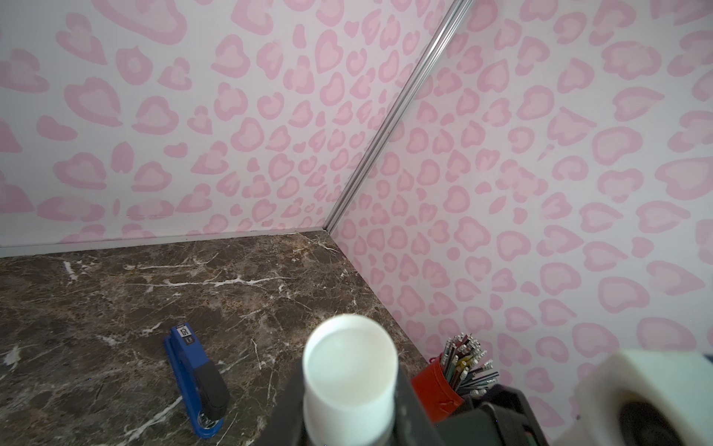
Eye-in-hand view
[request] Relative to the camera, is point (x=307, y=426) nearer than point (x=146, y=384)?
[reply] yes
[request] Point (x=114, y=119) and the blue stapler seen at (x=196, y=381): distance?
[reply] 14.9 inches
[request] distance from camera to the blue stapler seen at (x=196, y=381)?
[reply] 13.1 inches
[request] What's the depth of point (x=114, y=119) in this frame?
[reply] 14.8 inches
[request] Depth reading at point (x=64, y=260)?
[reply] 15.7 inches
